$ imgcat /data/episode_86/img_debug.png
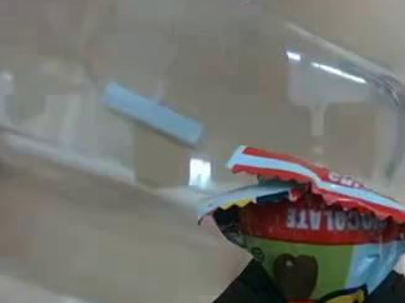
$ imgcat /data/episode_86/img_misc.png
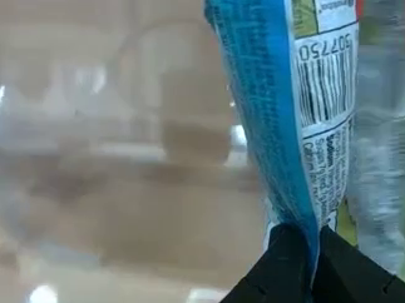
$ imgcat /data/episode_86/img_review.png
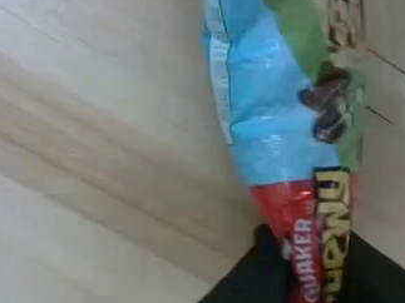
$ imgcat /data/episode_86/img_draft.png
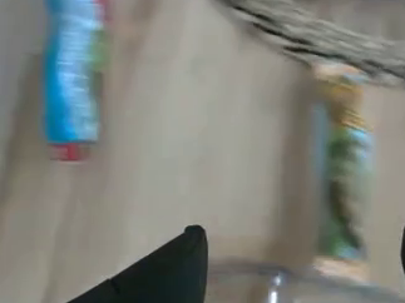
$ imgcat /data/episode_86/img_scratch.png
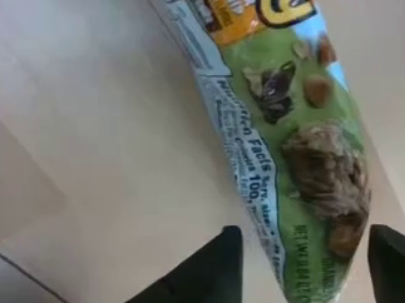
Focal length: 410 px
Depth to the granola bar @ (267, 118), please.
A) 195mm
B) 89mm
B
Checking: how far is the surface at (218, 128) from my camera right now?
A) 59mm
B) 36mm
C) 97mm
C
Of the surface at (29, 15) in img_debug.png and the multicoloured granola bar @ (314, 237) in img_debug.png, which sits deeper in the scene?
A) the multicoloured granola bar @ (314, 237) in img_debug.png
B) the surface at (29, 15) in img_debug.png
B
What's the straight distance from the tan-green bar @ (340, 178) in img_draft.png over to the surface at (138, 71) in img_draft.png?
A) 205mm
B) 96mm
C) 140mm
C
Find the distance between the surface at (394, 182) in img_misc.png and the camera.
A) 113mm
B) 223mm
A
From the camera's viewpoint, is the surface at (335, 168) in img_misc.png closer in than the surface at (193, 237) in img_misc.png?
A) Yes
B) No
A
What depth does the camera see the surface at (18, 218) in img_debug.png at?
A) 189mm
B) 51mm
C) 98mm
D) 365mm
A
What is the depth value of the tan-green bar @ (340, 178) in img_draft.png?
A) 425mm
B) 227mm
B
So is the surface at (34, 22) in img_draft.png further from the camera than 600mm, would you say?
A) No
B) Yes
A
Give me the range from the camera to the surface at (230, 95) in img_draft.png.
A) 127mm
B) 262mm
B
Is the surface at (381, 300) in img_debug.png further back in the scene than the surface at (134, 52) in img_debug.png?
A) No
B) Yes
A
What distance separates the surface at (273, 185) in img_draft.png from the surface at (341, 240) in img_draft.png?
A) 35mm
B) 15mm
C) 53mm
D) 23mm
C
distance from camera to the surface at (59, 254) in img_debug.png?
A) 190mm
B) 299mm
A
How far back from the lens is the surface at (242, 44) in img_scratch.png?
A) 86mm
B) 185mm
A
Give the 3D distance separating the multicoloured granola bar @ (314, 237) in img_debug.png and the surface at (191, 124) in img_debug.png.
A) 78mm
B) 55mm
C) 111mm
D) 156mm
C
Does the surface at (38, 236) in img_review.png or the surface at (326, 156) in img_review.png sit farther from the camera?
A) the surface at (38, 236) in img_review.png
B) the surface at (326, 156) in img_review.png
A
